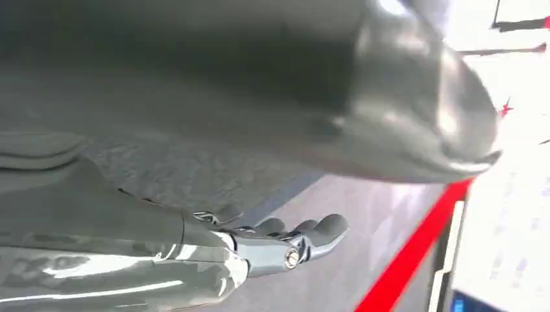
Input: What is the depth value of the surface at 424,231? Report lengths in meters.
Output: approx. 0.642 m
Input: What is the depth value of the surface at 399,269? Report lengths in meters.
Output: approx. 0.556 m
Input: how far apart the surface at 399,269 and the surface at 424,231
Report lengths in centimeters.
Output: approx. 13.9 cm
